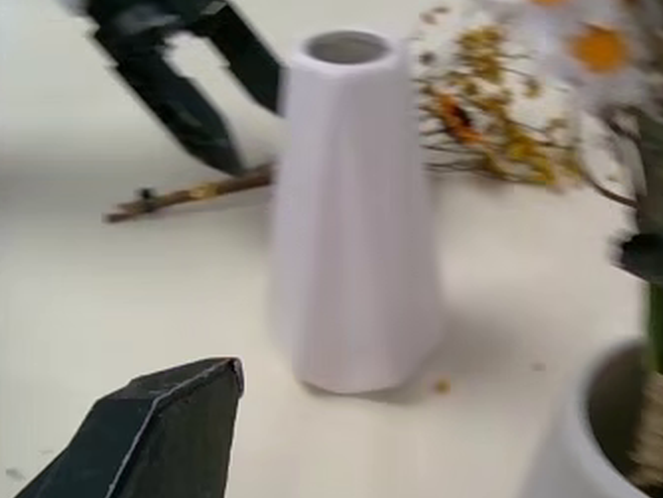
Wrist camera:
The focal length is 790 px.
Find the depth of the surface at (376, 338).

322 mm

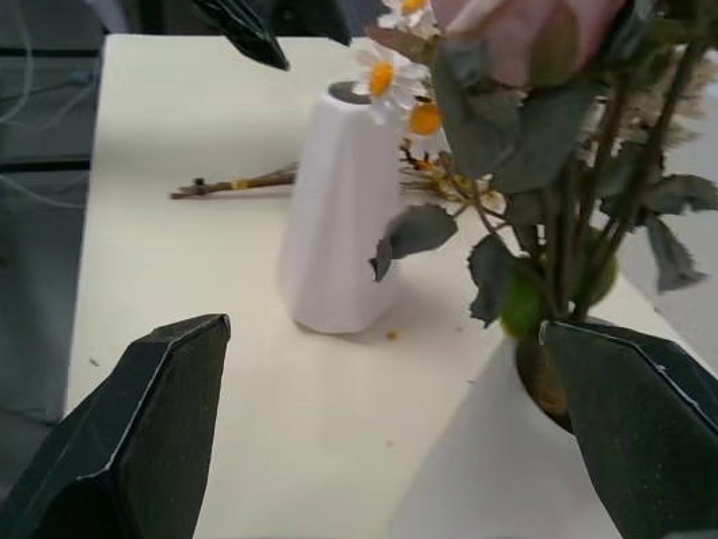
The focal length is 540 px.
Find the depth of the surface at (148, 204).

434 mm

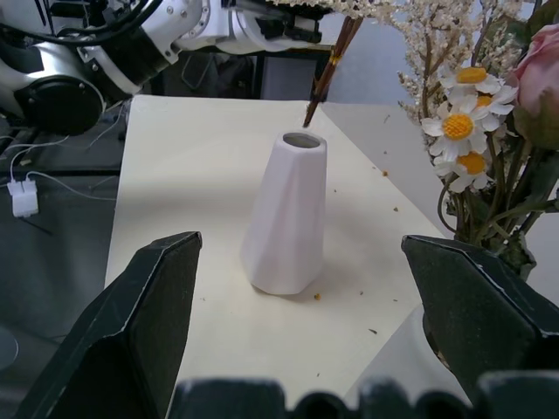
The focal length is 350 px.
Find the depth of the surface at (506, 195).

134 mm

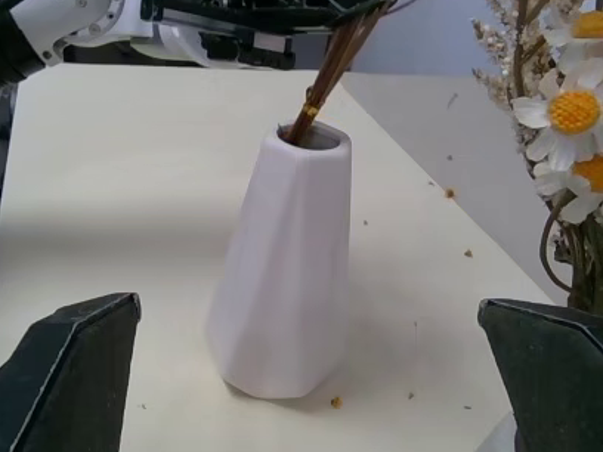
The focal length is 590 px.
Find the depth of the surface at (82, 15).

329 mm

